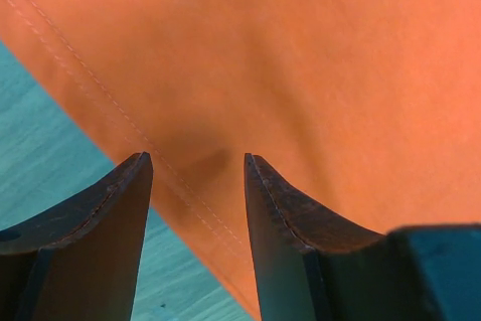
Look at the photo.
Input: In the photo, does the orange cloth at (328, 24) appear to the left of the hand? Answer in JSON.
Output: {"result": false}
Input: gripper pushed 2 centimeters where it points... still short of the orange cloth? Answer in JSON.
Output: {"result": true}
